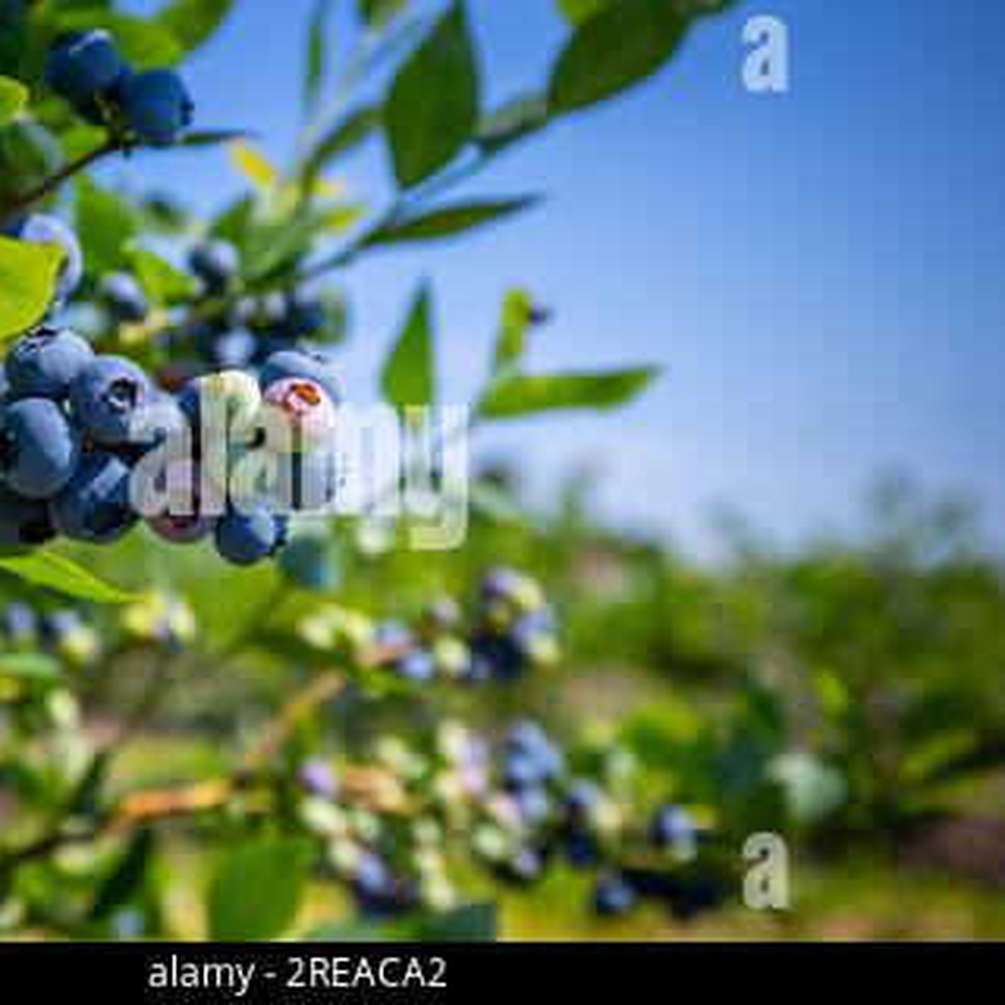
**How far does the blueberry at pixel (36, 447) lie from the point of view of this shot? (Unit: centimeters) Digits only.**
29.7

